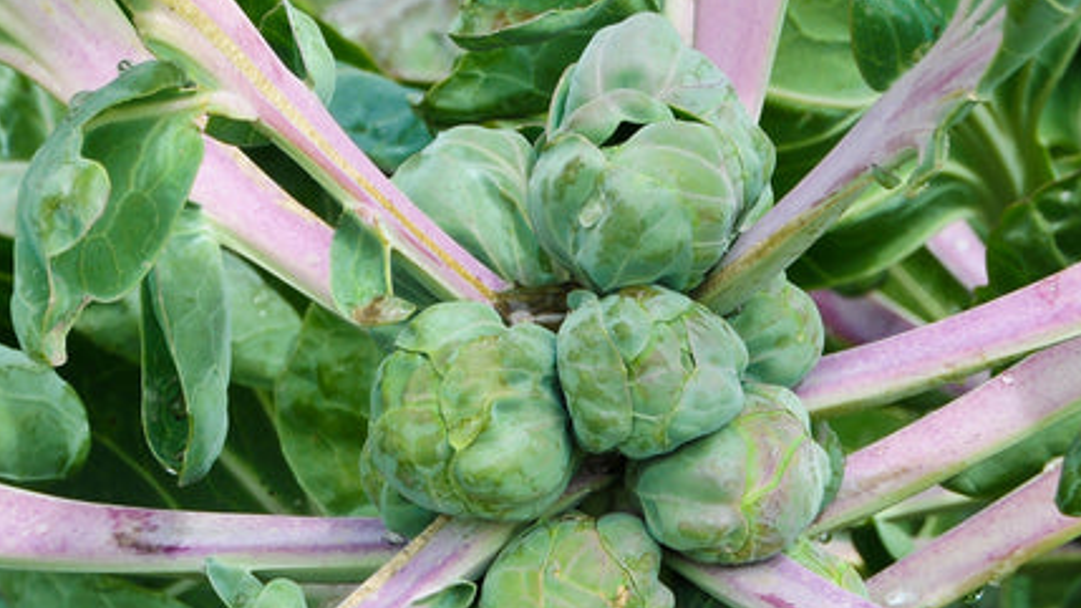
**Question:** Compute the depth of the broad green leaf at <102, 200> in camera coordinates. In millimetres, please. Return JSON.
**Answer:** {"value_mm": 422}

**Question:** What's the camera's distance to the point at <963, 447>? In millimetres, please. Return JSON.
**Answer:** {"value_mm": 462}

**Question:** Less than 600 mm between the lens and the point at <469, 351>? Return JSON.
**Answer:** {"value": true}

**Question:** please estimate depth for the point at <434, 372>
In millimetres, please. Return JSON.
**Answer:** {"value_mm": 431}

**Question:** How far away does the point at <273, 235> sit from the point where this was shot? In millimetres, please. Return JSON.
**Answer:** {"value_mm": 472}

**Question:** need distance the point at <273, 235> to the broad green leaf at <102, 200>
In millimetres, please. Return JSON.
**Answer:** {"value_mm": 54}

**Question:** need distance the point at <469, 351> to the point at <963, 447>
In millimetres, please. Return JSON.
**Answer:** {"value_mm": 87}

